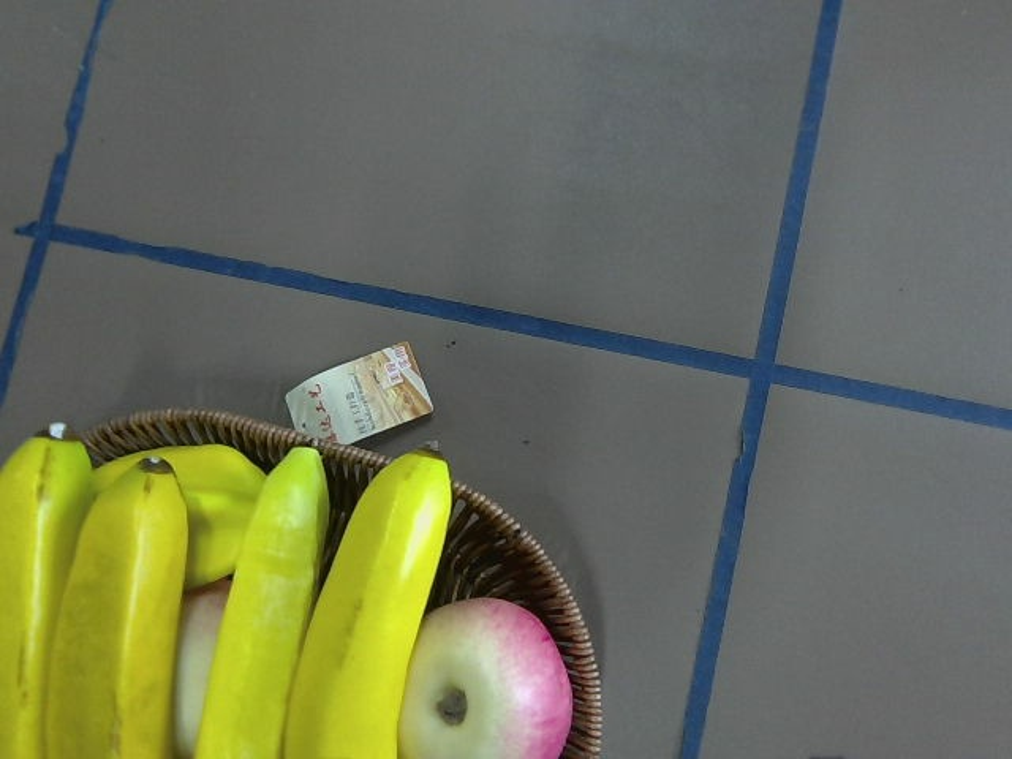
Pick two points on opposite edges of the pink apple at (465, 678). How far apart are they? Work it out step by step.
Actual span ~ 6.5 cm
Opposite edges: (408, 678), (566, 678)
Span in the image = 566 - 408 = 158 px
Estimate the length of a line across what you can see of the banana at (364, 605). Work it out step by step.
Actual span ~ 4.1 cm
Opposite edges: (319, 595), (421, 618)
Span in the image = sqrt((421 - 319)**2 + (618 - 595)**2) = 105 px
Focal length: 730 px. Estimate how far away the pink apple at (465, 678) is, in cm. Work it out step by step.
Distance = focal length * actual span / span in the image = 730 * 6.5 / 158 = 30.0 cm
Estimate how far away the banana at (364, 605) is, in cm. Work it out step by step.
Distance = focal length * actual span / span in the image = 730 * 4.1 / 105 = 28.5 cm
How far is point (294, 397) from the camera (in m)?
0.384
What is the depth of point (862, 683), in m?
0.352
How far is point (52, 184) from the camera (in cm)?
41.1
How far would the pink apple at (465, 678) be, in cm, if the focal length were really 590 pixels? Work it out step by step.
Distance = focal length * actual span / span in the image = 590 * 6.5 / 158 = 24.3 cm
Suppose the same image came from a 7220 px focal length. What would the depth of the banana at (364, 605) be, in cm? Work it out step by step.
Distance = focal length * actual span / span in the image = 7220 * 4.1 / 105 = 281.9 cm
